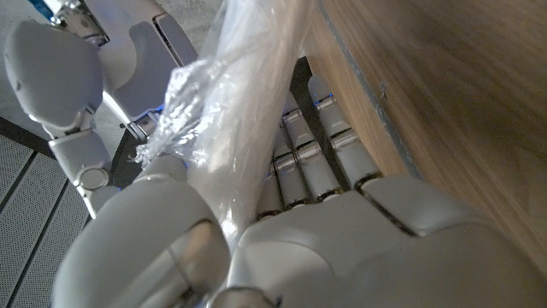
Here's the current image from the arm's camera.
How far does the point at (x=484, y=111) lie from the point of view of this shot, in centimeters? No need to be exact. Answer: About 13cm.
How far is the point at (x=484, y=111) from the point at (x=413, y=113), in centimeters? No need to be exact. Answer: I get 7cm.
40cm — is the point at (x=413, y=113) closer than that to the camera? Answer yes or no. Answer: yes
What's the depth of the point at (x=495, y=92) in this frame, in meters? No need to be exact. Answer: It's 0.12m away.
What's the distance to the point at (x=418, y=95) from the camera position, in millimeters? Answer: Approximately 192mm.
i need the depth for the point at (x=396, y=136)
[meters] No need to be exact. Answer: Approximately 0.24m.
